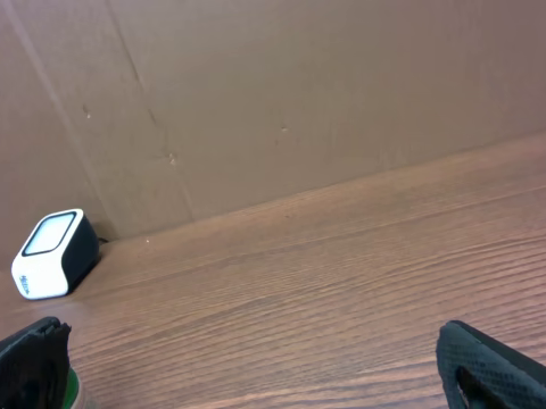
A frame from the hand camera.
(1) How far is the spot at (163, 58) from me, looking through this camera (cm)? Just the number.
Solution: 54.1
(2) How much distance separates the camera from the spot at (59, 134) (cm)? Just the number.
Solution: 58.4
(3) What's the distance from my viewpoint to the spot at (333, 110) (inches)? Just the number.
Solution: 22.8
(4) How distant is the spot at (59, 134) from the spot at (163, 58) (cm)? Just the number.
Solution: 21.4
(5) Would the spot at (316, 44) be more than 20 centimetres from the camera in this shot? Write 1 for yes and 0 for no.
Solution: 1
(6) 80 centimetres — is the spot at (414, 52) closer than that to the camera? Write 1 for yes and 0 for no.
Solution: 1
